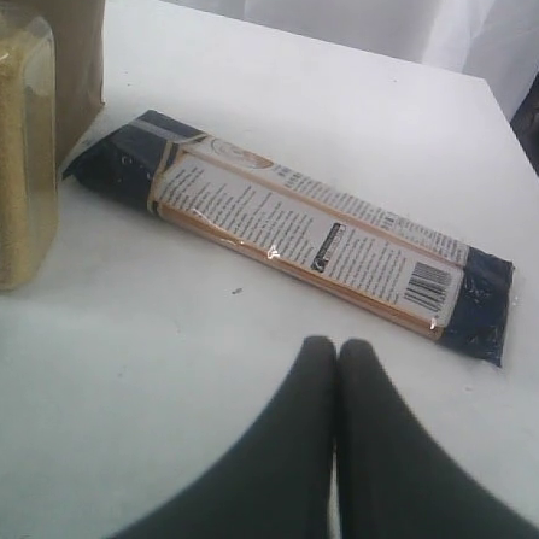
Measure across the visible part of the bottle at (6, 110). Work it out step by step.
Physical size ≈ 13.8 cm
Edge pixels: (6, 5), (6, 288)
Size in the image = 288 - 5 = 283 px
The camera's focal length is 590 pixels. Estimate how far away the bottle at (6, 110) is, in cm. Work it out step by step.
Depth = focal length * physical size / size in the image = 590 * 13.8 / 283 = 28.8 cm
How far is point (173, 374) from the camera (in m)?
0.296
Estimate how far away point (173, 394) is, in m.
0.287
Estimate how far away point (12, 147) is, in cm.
26.4
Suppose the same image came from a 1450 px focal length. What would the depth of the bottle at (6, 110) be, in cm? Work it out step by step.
Depth = focal length * physical size / size in the image = 1450 * 13.8 / 283 = 70.7 cm
